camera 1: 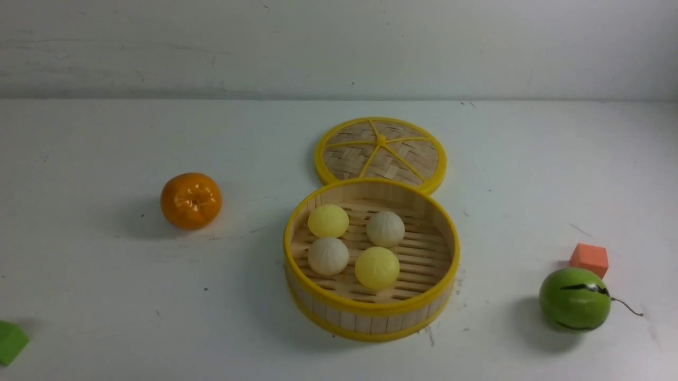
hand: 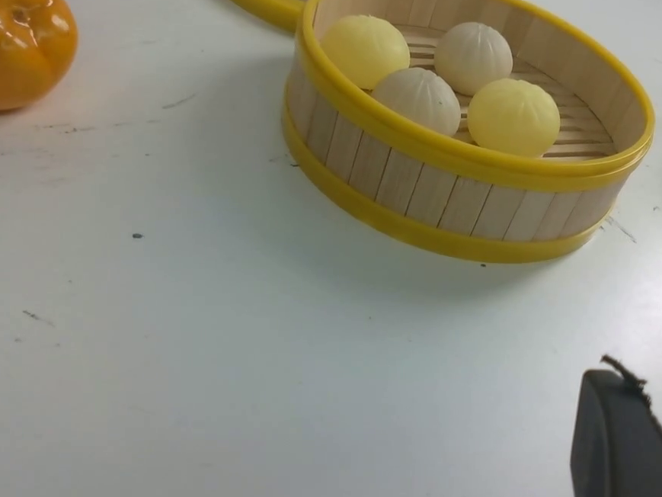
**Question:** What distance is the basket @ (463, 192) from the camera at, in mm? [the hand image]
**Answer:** ~346 mm

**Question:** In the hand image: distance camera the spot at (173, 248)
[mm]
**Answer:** ~334 mm

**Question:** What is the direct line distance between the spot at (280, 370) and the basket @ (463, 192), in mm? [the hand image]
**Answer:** ~130 mm

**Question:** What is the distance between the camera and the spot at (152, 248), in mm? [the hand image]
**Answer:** ~332 mm

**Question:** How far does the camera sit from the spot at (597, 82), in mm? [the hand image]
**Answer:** ~462 mm

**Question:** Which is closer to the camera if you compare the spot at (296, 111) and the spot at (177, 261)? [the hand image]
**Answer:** The spot at (177, 261)

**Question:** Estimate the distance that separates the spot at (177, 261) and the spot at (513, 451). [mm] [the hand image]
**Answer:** ~174 mm

